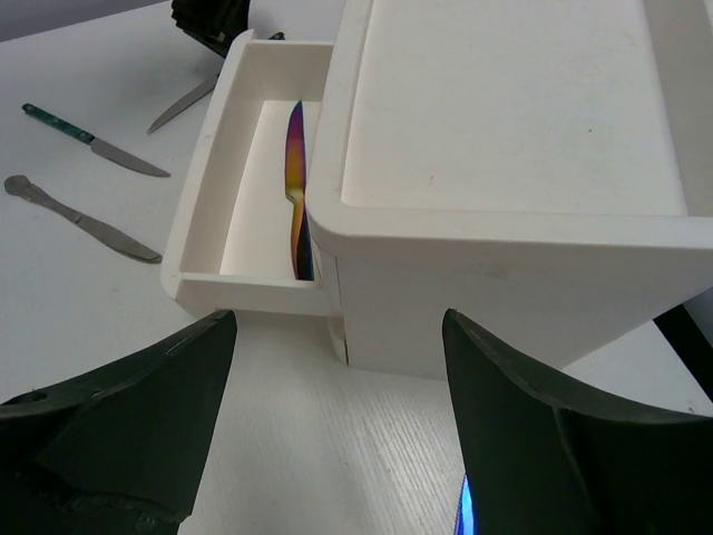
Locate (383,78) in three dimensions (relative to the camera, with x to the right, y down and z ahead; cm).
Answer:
(1.5, -10.7, 23.8)

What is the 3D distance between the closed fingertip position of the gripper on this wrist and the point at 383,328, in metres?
0.145

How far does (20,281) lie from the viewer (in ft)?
1.495

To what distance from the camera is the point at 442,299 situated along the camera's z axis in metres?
0.236

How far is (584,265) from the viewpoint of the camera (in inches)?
7.39

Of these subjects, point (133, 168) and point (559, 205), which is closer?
point (559, 205)

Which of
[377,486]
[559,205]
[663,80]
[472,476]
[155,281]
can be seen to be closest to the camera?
[472,476]

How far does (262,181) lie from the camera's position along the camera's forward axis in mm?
402

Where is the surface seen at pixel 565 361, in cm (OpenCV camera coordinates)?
(15.2, 6.4, 31.6)

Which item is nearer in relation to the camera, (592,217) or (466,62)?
(592,217)

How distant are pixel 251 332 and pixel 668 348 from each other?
0.408 meters

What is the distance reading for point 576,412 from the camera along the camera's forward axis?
68mm

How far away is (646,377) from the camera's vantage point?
0.408m

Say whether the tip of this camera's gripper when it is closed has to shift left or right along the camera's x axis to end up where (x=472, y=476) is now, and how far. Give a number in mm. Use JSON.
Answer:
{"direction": "right", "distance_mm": 37}

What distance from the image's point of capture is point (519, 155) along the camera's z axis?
216mm

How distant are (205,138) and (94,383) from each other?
0.299 metres

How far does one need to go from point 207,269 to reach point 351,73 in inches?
7.47

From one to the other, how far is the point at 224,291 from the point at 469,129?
0.630 feet

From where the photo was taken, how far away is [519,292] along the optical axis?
21.7 centimetres

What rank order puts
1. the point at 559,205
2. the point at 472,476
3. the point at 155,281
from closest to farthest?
the point at 472,476, the point at 559,205, the point at 155,281

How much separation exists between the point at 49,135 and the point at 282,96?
32.5 cm

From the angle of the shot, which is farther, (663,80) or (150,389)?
(663,80)

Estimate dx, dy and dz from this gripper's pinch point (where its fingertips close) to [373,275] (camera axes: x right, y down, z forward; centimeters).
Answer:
(1.5, -1.6, 7.1)

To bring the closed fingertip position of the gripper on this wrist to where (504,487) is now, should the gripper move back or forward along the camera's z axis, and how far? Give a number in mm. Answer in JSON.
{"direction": "back", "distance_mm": 58}

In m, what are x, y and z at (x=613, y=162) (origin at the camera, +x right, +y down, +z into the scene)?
(0.126, -0.055, 0.212)

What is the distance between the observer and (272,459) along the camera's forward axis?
15.00 inches

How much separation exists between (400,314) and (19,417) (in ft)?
0.720
